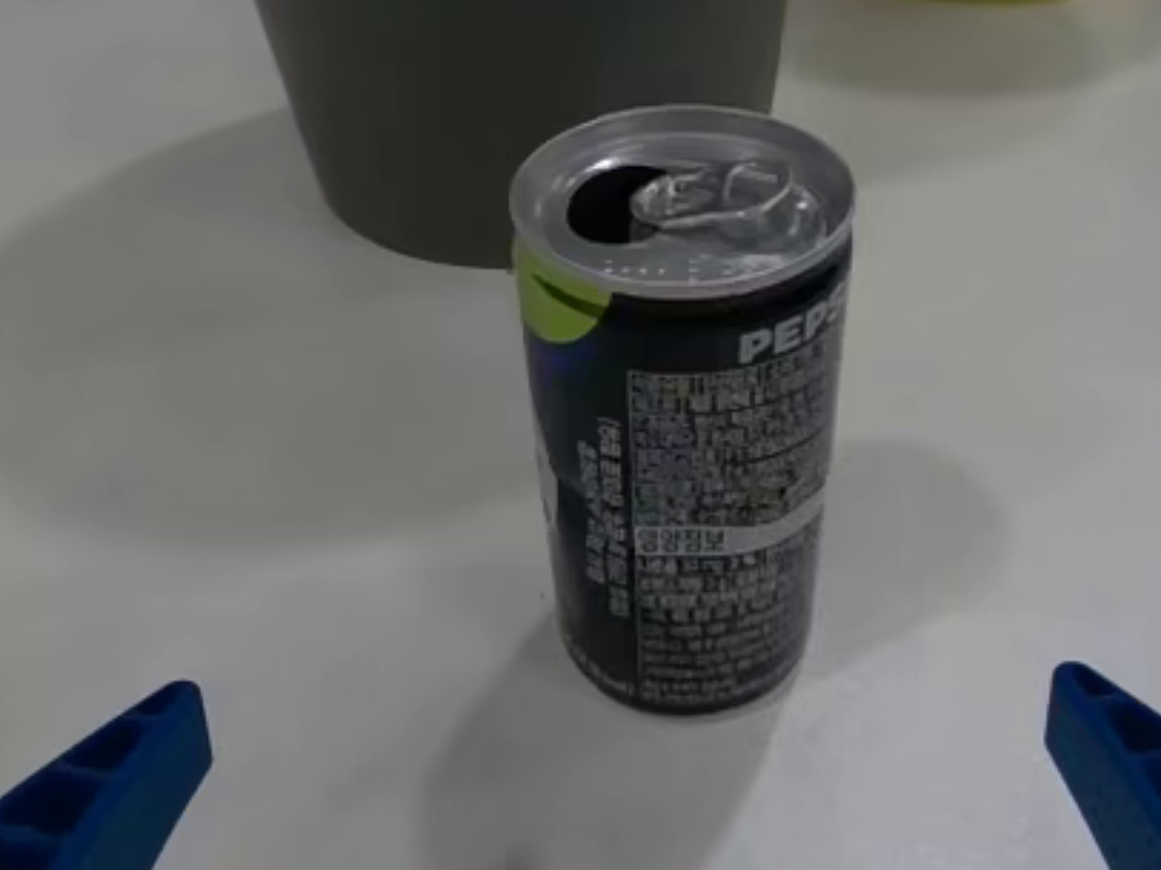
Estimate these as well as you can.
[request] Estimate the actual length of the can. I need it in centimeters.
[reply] approx. 11.3 centimeters
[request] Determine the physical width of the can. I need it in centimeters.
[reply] approx. 4.9 centimeters
